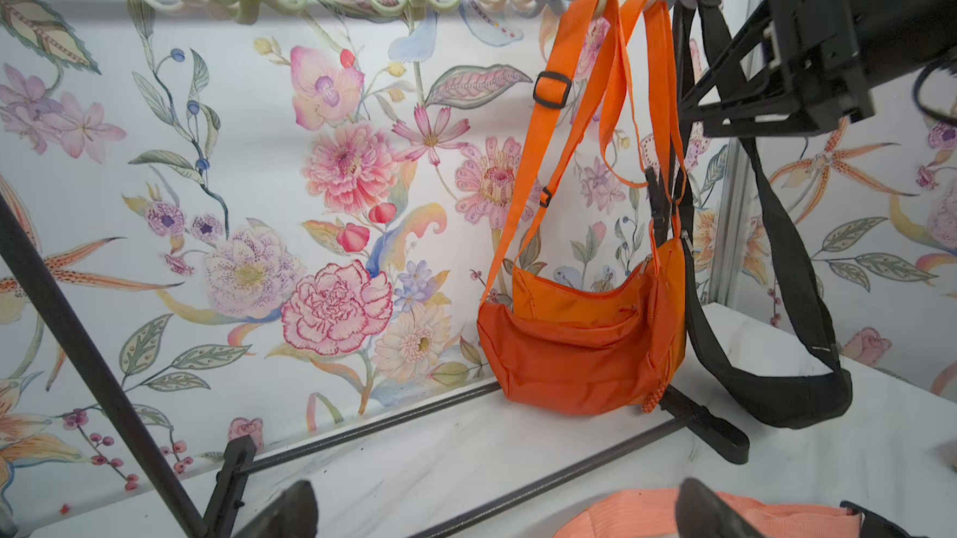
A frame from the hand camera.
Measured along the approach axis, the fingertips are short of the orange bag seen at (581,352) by 344 millimeters.
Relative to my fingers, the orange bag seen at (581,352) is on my right.
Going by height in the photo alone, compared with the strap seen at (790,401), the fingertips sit lower.
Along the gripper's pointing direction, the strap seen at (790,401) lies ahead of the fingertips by 220 millimeters.
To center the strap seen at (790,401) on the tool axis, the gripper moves 295 millimeters to the right and 168 millimeters down.
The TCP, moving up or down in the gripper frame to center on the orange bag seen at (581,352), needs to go 197 millimeters down.
